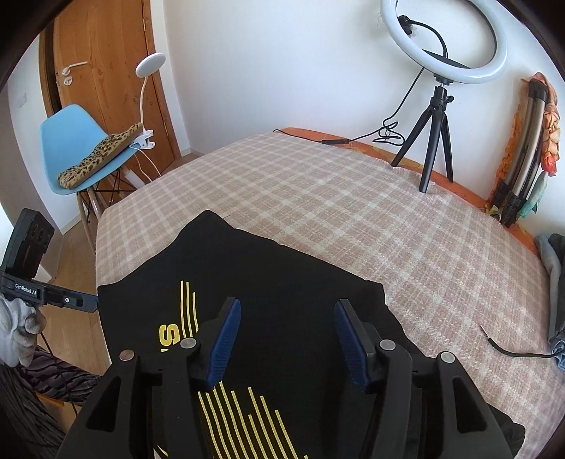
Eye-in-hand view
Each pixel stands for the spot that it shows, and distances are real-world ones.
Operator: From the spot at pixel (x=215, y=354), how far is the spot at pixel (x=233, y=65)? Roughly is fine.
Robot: approx. 101 centimetres
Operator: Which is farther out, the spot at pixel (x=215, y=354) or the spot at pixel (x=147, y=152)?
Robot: the spot at pixel (x=147, y=152)
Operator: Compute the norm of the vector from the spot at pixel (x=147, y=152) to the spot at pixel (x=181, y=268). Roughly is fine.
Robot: approx. 154 centimetres
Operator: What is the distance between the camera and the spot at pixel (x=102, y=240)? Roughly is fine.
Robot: approx. 32 centimetres
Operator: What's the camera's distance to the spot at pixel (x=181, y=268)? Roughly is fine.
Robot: approx. 23 centimetres
